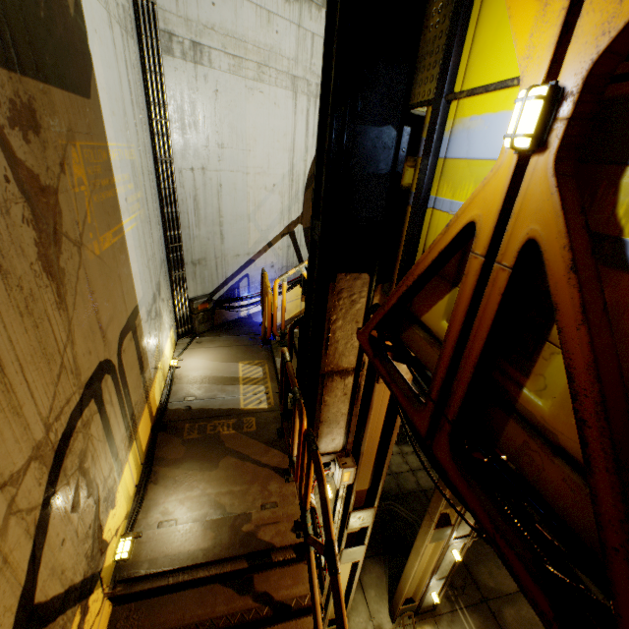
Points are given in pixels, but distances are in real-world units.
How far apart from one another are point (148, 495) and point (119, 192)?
138 inches

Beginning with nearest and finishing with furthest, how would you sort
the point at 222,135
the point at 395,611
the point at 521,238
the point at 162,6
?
the point at 521,238
the point at 162,6
the point at 222,135
the point at 395,611

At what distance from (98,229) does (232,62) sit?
4.53 metres

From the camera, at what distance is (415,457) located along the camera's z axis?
11734 mm

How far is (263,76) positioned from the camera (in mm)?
6102

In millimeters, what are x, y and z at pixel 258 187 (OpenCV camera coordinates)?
(-1220, -2796, 6910)

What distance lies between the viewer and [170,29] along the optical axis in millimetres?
4750

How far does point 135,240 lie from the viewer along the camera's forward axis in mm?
4066

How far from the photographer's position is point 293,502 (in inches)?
147

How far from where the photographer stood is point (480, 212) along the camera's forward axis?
1393 mm

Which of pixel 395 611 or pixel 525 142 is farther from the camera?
pixel 395 611

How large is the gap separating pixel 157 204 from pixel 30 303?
12.9 ft

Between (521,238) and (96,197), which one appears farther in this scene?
(96,197)

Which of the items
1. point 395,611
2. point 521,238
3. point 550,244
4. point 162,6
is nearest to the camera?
point 550,244

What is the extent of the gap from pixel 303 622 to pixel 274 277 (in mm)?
6582

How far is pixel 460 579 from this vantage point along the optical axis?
8.34 metres

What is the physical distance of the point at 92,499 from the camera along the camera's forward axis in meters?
2.69

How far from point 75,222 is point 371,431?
4.08 metres

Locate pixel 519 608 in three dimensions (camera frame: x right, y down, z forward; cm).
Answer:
(513, 737, 788)

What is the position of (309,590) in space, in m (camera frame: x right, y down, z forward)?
(-0.05, 2.79, 3.18)

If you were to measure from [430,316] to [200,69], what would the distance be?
5.84 metres

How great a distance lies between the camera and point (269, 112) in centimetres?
647
